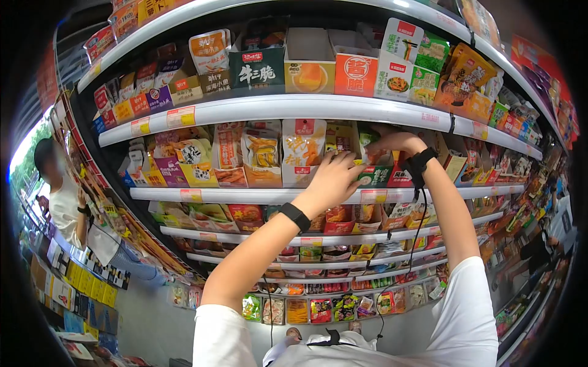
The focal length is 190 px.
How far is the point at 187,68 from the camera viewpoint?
0.299 metres

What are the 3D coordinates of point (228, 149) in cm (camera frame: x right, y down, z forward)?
(-16.9, -8.2, 42.8)

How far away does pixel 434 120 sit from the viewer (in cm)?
27.3

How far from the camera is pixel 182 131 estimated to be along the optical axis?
15.06 inches

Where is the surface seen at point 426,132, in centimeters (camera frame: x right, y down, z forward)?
(38.0, -15.2, 44.8)

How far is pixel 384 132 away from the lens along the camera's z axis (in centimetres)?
37.3

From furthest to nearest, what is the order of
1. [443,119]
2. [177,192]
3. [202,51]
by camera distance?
[177,192], [443,119], [202,51]

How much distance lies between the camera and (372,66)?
0.240 m

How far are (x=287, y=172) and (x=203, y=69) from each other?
0.913 ft

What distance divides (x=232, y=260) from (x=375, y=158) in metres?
0.371

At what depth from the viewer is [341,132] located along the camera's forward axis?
0.456m

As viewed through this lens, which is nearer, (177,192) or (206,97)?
(206,97)

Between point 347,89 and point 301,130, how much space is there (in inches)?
5.49

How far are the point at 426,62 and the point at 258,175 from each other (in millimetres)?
420

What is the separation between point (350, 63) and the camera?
24.1cm

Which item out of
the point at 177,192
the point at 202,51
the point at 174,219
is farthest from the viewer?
the point at 174,219

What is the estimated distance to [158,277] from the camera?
3.419 feet

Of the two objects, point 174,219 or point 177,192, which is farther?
point 174,219

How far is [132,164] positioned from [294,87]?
1.777ft

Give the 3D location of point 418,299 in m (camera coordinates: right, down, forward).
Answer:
(0.951, 0.920, 1.053)

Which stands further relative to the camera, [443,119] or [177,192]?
[177,192]

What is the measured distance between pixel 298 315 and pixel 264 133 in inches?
46.65

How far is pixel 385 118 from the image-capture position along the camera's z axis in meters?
0.283
